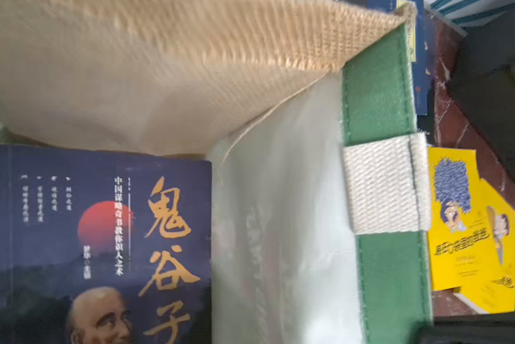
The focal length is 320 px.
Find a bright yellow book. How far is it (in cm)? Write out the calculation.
Location: (461, 243)
Edge pixels: (453, 149), (466, 282)
Size in pixels = √((466 - 453)² + (282 - 149)²) = 134 px
Actual size ≈ 20.8 cm
Distance from the camera = focal length × actual size / size in pixels = 320 × 20.8 / 134 = 49.7 cm
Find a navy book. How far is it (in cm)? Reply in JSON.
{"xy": [102, 221], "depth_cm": 23.1}
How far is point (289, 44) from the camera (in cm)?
12.4
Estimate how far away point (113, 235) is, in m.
0.234
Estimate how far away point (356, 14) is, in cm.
11.5
